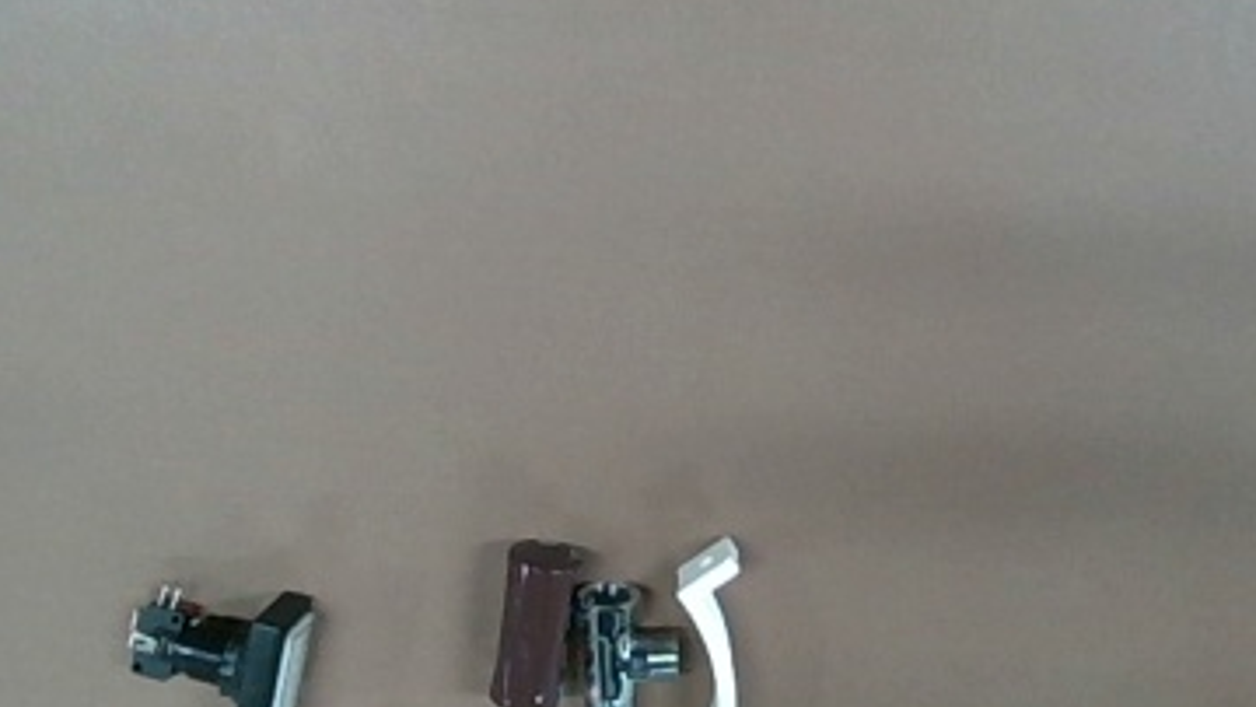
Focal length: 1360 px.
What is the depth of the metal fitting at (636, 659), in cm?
53.9
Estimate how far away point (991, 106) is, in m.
0.52
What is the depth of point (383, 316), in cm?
51.2
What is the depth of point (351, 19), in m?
0.49
